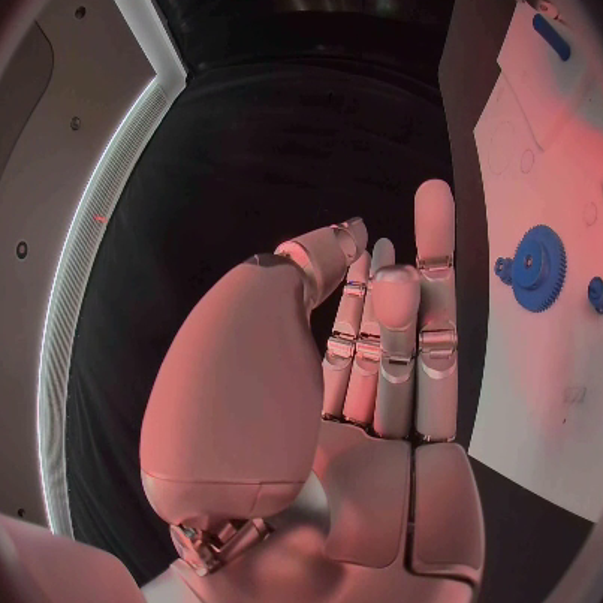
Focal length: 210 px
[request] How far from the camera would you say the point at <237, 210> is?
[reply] Approximately 61.8 cm
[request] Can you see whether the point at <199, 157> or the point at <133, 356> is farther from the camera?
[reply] The point at <199, 157>
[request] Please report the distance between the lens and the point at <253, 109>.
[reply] Approximately 70.8 cm
